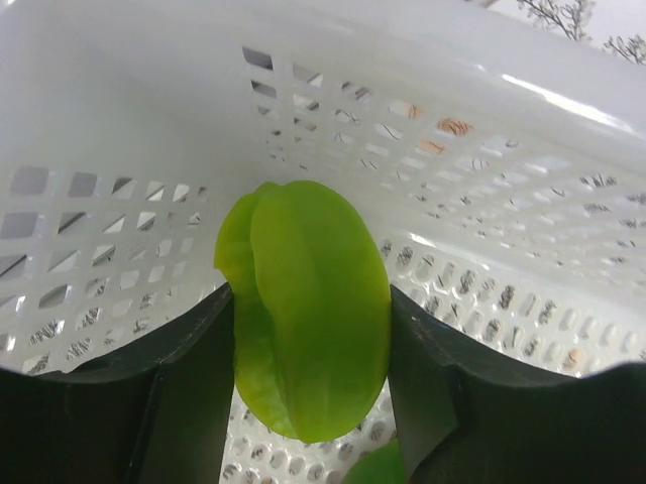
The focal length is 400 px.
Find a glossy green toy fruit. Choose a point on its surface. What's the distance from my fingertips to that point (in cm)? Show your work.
Where the fingertips would meet: at (311, 293), depth ~ 14.9 cm
Glossy green toy fruit: at (308, 303), depth ~ 11.9 cm
Ahead = object depth - fingertip depth = 11.9 - 14.9 = -3.0 cm
Right of the fingertips ~ -0.1 cm
Down from the fingertips ~ -0.1 cm
Distance = sqrt(ahead**2 + right**2 + down**2) = sqrt((-3.0)**2 + (-0.1)**2 + (-0.1)**2) = 3.0 cm
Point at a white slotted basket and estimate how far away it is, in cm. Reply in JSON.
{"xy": [525, 192], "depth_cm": 9.8}
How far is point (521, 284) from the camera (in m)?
0.169
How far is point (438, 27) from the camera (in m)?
0.062
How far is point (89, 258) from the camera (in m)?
0.105
